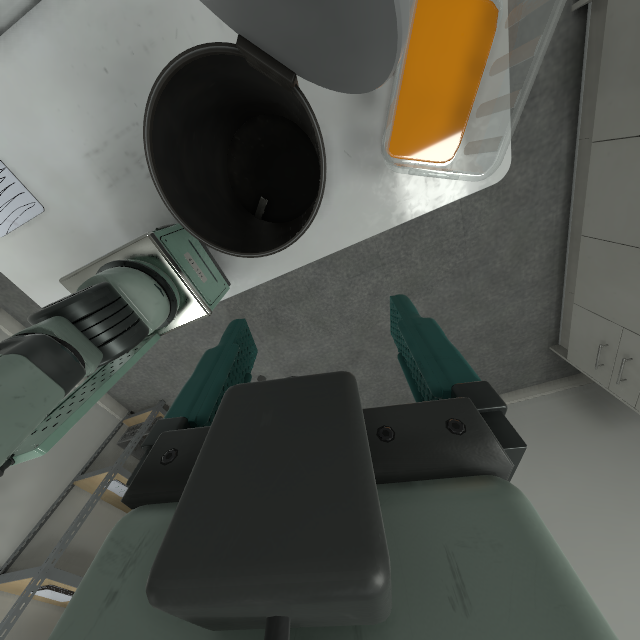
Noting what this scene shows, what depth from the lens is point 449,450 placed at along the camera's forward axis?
57 millimetres

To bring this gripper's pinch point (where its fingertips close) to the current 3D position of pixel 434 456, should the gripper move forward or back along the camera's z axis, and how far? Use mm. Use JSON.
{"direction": "back", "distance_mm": 101}

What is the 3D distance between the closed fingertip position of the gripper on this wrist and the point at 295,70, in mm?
308

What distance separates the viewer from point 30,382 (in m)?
0.263

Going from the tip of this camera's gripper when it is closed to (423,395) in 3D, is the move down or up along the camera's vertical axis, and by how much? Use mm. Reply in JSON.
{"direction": "down", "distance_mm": 30}

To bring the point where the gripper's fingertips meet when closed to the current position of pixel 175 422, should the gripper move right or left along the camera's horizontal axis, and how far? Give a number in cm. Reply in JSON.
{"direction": "left", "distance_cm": 5.3}

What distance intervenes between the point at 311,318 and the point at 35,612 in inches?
91.06

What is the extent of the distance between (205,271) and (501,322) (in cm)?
197.2

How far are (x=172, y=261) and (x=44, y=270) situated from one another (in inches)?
23.99

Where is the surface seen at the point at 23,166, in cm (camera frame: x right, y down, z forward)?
(-76.5, -39.6, 62.4)

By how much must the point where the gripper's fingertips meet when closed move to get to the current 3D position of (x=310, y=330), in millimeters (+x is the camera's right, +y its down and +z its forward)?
(-69, 74, 1617)

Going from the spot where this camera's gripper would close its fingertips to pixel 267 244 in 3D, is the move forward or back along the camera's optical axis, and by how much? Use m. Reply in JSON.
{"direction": "forward", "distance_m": 0.289}

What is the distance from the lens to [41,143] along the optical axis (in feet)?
1.968

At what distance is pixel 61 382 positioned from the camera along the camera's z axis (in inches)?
11.63

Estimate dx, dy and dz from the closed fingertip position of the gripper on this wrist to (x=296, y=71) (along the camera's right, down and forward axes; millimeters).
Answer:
(-26, -285, 115)

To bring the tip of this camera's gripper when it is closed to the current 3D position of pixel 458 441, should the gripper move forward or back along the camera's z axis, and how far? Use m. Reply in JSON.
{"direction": "back", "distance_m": 0.099}

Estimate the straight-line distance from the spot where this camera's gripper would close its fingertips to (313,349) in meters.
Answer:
1.720

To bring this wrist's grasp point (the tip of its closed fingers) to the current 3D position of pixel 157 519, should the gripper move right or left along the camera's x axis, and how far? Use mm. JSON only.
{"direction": "left", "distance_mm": 37}

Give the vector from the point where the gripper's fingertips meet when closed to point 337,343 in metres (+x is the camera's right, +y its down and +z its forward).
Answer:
(0.133, 0.175, 1.677)

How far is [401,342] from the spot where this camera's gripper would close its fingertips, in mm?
53
